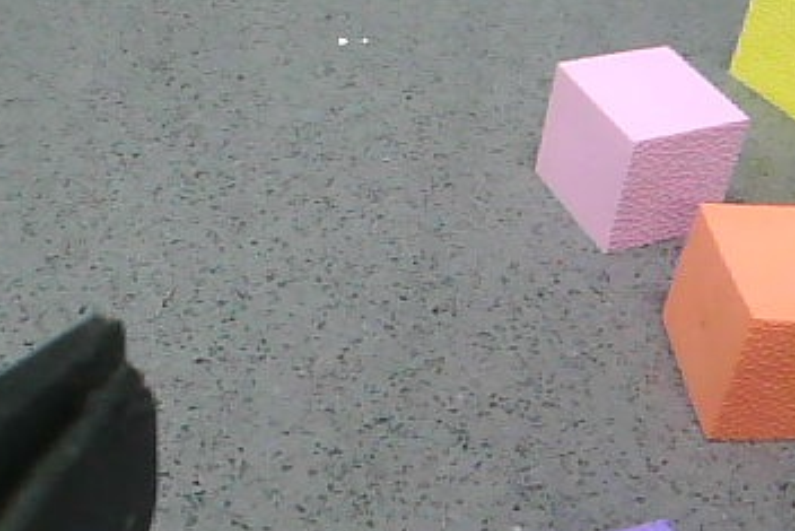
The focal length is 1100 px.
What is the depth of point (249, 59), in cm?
54.5
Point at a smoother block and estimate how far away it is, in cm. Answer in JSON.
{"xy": [759, 267], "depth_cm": 37.7}
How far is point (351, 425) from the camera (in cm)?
37.1
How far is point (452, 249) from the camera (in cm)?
45.1
